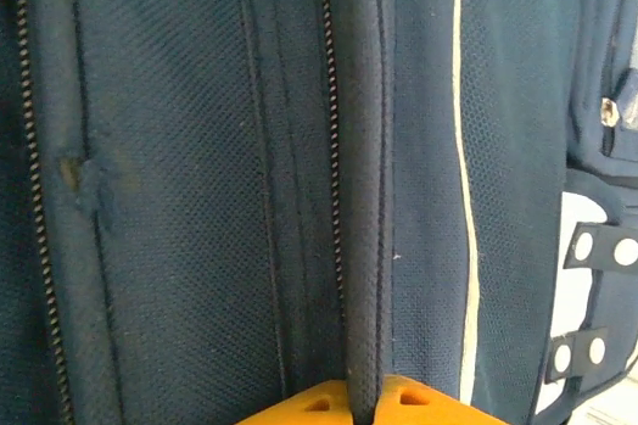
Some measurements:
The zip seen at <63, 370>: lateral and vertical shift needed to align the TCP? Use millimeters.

Left: 47 mm, up: 19 mm.

